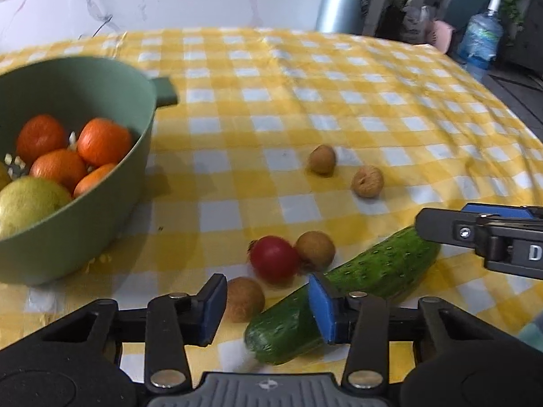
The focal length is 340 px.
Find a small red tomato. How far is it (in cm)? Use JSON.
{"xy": [274, 258], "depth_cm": 20.6}
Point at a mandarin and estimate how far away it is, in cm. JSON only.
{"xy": [104, 143], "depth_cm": 22.0}
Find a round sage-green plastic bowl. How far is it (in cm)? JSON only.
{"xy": [76, 90], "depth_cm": 24.8}
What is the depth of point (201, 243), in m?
0.228
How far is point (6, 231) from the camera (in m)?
0.145
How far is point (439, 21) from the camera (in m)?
1.822
